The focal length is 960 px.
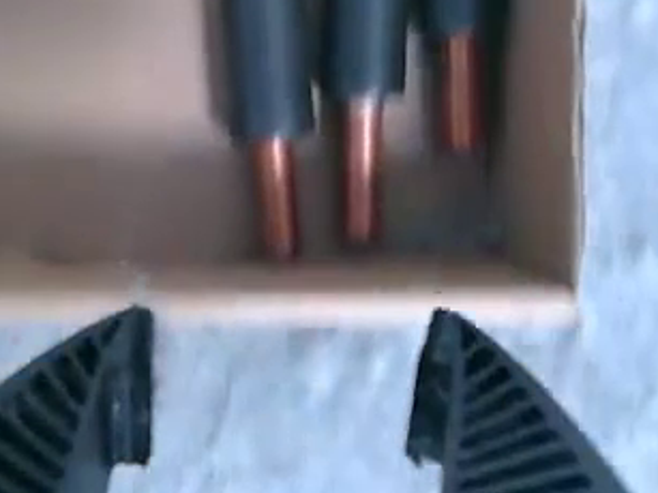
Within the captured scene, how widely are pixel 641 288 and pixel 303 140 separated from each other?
0.268 feet

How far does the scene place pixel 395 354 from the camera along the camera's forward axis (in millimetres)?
219

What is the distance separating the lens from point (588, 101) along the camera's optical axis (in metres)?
0.220

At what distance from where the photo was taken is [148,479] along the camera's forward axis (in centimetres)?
21.6

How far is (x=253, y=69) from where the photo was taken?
0.194m

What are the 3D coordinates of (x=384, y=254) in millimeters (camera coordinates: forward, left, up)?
(213, -12, -2)

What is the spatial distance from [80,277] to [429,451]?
3.63 inches

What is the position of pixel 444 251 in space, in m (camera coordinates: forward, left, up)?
(0.216, -0.025, -0.001)

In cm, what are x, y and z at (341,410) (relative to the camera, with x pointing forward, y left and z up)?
(21.9, -0.3, -3.6)

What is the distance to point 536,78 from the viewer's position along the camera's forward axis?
0.611 feet

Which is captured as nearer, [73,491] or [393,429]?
[73,491]

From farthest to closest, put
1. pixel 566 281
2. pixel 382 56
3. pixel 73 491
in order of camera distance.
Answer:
pixel 382 56 > pixel 566 281 > pixel 73 491

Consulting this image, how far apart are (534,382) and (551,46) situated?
0.267 feet

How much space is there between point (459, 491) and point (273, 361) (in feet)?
0.374

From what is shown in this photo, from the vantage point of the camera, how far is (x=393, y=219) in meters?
0.214

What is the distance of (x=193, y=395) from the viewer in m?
0.215

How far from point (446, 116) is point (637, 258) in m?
0.055

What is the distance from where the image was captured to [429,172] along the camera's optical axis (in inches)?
8.42

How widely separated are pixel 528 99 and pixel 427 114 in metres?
0.028

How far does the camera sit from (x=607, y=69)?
21.9 cm

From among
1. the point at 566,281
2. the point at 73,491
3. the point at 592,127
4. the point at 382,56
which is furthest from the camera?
the point at 592,127
